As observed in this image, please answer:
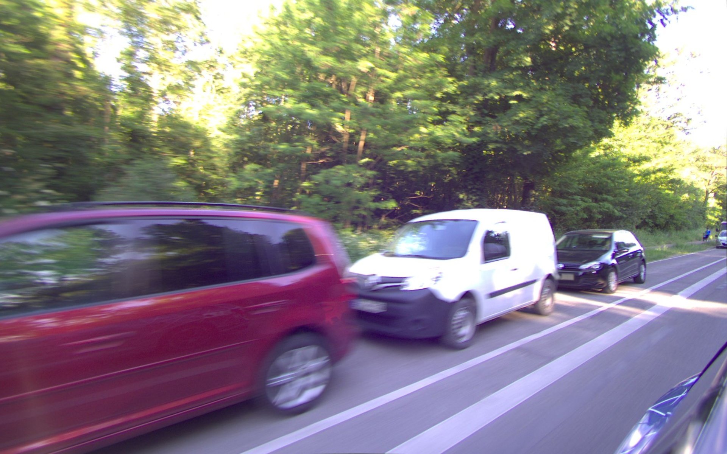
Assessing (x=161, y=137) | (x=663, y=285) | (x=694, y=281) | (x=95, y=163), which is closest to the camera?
(x=663, y=285)

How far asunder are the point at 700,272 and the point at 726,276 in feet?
3.36

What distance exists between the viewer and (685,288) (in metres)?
9.09

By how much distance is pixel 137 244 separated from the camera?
2338 mm

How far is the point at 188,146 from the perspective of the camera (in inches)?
583

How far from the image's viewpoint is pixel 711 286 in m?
9.49

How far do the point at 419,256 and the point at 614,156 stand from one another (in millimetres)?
28552

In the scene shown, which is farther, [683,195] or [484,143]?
[683,195]

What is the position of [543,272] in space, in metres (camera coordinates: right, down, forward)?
(3.10, 0.81, 6.28)

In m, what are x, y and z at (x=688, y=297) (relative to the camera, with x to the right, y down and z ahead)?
(6.96, 1.53, 7.94)

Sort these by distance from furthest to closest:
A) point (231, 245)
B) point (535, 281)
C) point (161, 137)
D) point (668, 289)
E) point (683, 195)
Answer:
point (683, 195), point (161, 137), point (668, 289), point (535, 281), point (231, 245)

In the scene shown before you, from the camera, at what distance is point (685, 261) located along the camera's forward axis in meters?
16.4

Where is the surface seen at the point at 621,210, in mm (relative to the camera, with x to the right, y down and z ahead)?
(19461, -837, 27856)

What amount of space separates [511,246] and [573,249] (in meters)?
4.60

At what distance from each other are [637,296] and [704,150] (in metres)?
79.1

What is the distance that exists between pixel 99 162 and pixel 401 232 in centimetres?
1097

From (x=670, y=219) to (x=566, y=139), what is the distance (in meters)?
38.8

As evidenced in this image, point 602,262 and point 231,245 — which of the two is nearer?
point 231,245

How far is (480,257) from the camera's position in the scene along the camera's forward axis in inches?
197

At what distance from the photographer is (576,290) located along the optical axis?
885cm

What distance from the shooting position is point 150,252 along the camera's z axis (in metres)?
2.41

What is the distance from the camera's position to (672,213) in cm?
4142

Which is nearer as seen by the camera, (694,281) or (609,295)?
(609,295)
